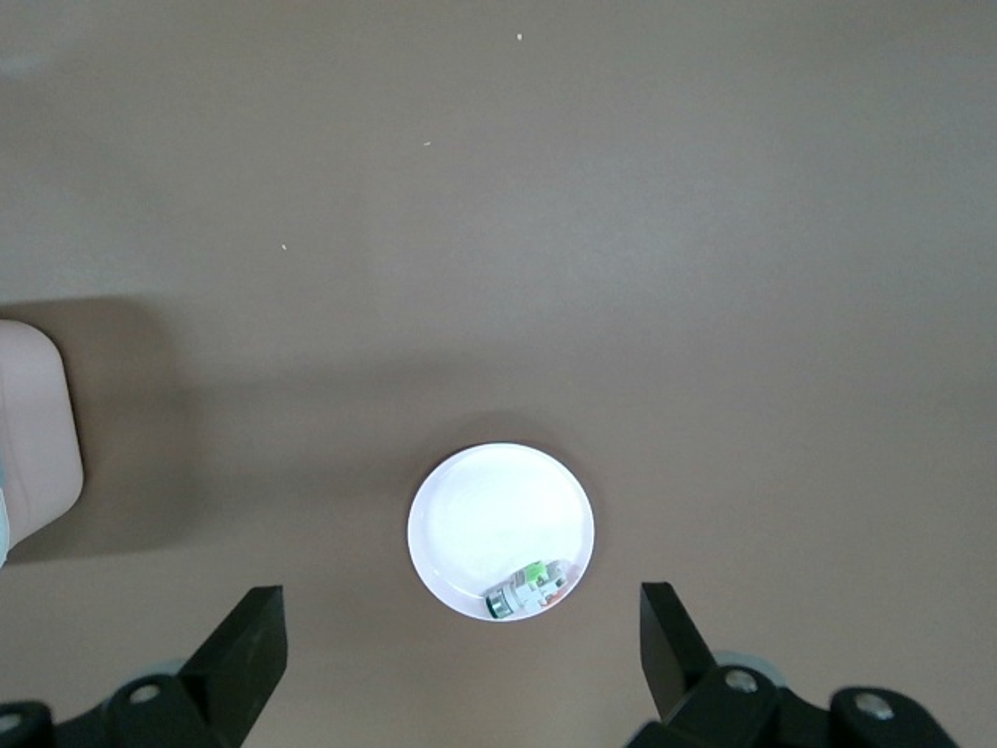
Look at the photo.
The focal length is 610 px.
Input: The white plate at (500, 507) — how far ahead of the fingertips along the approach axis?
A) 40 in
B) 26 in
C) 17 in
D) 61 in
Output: C
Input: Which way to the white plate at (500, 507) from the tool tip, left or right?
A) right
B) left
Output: A
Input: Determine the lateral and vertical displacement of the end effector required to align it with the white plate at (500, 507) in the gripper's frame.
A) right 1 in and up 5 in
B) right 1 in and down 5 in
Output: B
